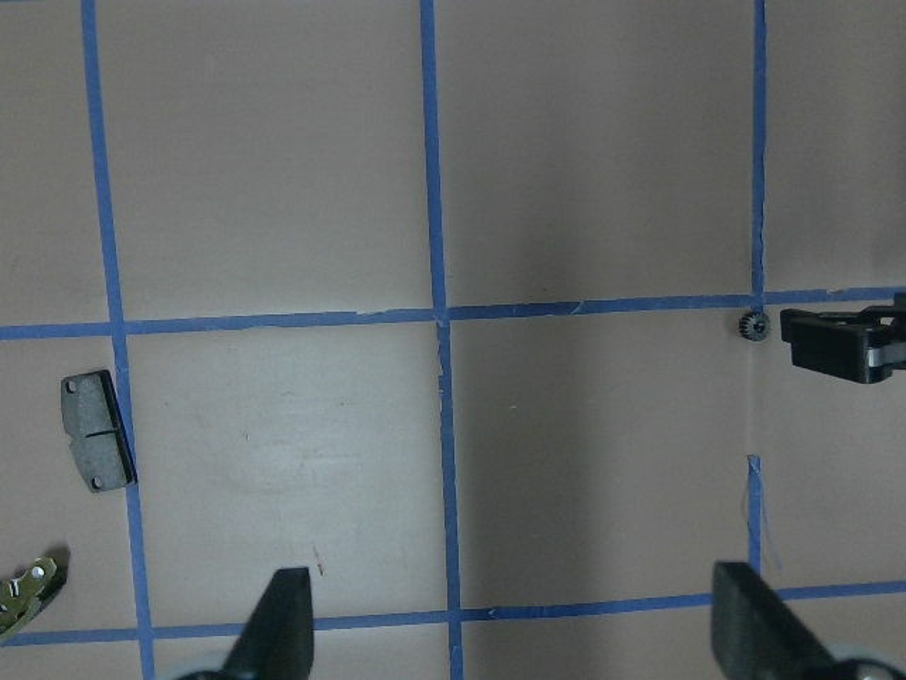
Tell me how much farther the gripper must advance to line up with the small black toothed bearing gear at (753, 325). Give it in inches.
13.5 in
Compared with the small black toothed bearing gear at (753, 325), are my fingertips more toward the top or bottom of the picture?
bottom
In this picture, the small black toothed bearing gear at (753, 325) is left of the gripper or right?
right
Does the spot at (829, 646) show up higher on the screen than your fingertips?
no
